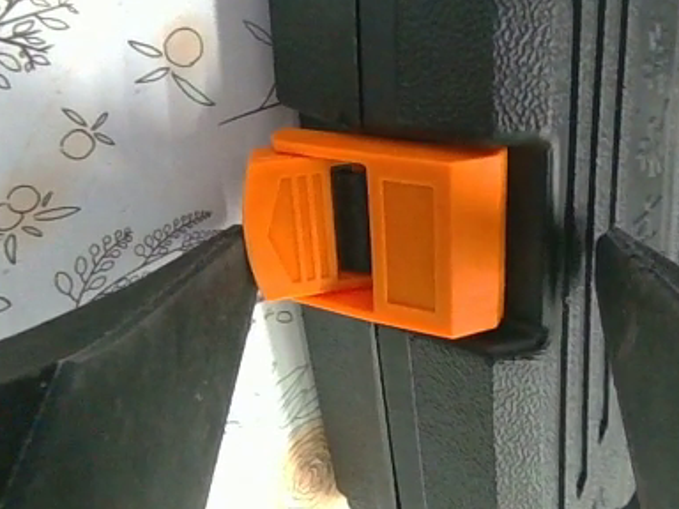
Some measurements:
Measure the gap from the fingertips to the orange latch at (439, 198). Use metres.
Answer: 0.03 metres.
